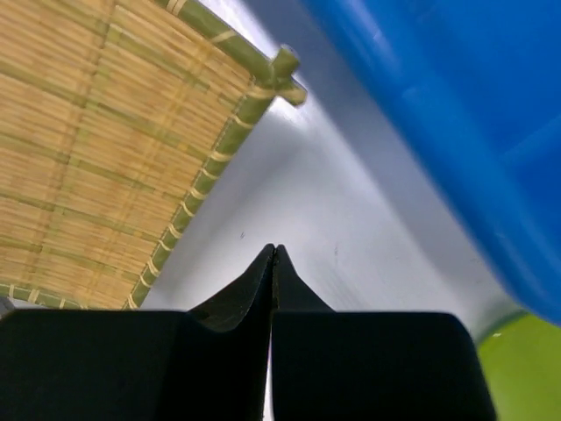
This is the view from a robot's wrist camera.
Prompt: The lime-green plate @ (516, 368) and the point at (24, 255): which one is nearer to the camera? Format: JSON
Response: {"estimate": "point at (24, 255)"}

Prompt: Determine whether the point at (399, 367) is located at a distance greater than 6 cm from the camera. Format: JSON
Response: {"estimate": false}

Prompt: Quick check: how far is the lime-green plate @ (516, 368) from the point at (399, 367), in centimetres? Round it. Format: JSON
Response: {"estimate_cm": 30}

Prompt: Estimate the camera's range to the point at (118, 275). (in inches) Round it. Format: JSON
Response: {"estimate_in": 9}

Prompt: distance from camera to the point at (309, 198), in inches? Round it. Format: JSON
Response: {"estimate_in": 10}

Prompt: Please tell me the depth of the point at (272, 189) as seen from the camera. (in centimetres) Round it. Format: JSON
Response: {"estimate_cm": 26}

